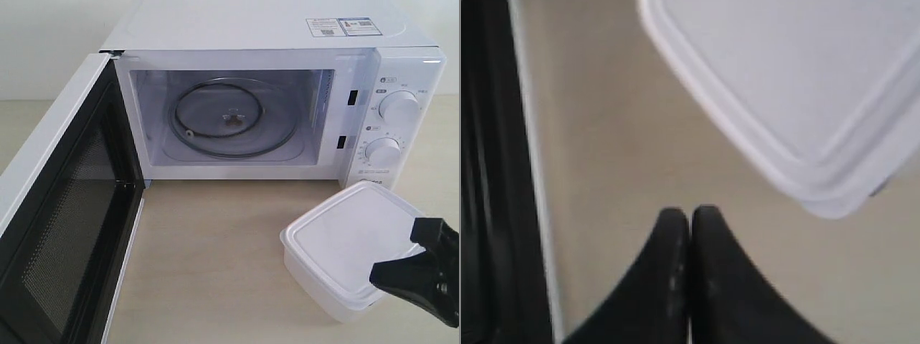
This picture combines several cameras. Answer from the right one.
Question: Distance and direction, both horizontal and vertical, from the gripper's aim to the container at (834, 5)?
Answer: 46 mm to the right, 42 mm up.

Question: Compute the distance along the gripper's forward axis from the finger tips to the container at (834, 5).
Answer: 63 mm.

